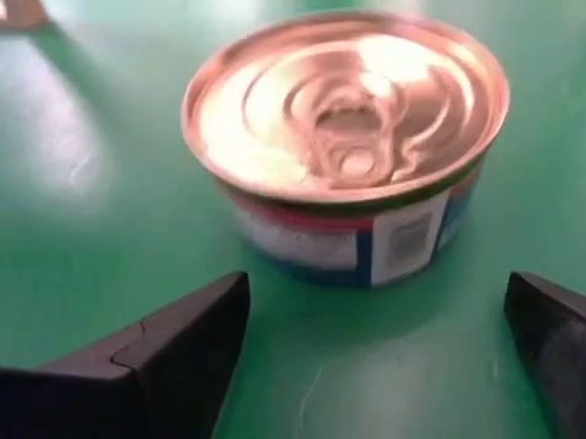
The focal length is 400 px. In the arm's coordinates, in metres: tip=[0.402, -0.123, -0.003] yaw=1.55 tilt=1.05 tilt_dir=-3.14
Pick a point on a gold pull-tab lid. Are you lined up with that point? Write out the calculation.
Gold pull-tab lid: pixel (344, 110)
Spot straight below the gripper: (383, 291)
Error right in the image ~ -0.010 m
Error up in the image ~ 0.034 m
Image right, in the arm's axes = (cos(yaw), sin(yaw)) = (cos(1.55), sin(1.55)) = (0.021, 1.000)
Image up, in the arm's axes = (-sin(yaw), cos(yaw)) = (-1.000, 0.021)
Move = error right * image right + error up * image up = -0.010 * (0.021, 1.000) + 0.034 * (-1.000, 0.021) = (-0.034, -0.009) m
Target = tip + move = (0.402, -0.123) + (-0.034, -0.009) = (0.368, -0.132) m
Distance to move = sqrt((-0.034)**2 + (-0.009)**2) = 0.035 m
Lined up (within 0.02 m)? 0.035 >= 0.02, so no
